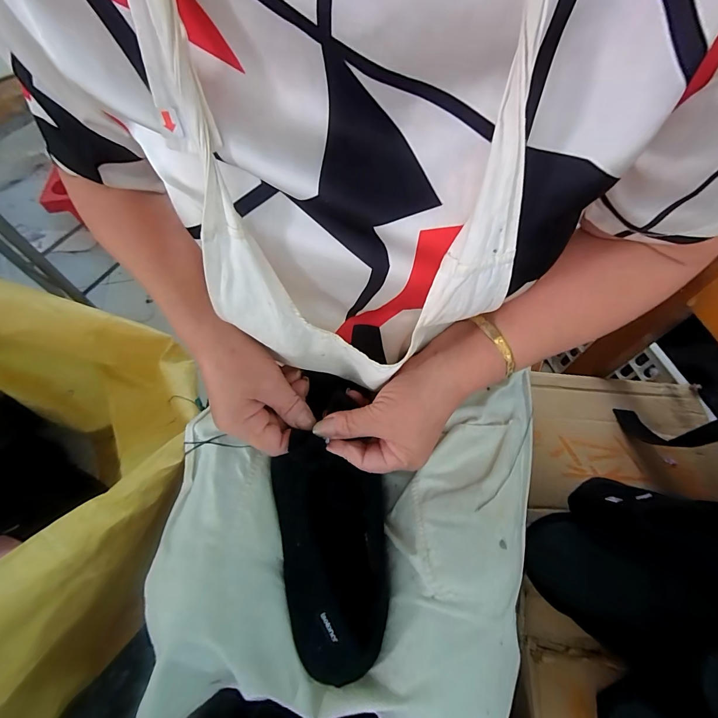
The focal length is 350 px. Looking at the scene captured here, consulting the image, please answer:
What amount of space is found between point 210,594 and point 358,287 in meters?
0.264

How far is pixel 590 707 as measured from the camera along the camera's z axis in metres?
0.366

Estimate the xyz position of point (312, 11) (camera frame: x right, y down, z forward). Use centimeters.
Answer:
(-1.7, -12.4, 12.5)

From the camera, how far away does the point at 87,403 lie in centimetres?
77.4

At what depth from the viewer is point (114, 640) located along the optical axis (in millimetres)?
521

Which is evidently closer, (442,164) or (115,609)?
(442,164)

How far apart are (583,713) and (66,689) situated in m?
0.634

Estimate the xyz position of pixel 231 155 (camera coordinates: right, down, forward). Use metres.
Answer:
(-0.061, -0.097, 0.168)

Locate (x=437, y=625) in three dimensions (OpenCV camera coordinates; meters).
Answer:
(0.060, 0.203, 0.268)

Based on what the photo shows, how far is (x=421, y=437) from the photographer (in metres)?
0.269

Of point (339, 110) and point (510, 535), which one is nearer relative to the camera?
point (339, 110)

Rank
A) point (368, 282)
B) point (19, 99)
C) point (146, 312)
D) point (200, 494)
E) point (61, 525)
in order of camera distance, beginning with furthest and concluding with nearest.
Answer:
point (146, 312), point (19, 99), point (61, 525), point (200, 494), point (368, 282)

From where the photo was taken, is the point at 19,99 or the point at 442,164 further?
the point at 19,99

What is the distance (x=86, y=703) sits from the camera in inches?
16.67

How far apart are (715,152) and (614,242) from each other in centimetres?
8.2

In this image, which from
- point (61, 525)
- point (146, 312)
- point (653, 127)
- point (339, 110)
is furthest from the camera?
point (146, 312)

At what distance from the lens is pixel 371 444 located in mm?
298

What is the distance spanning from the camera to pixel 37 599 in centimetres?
41.2

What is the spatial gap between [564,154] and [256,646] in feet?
1.248

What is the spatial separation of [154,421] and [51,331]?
230mm

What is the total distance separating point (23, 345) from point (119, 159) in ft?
2.251

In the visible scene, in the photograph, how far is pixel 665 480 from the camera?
465 mm

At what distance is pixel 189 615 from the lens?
0.272m
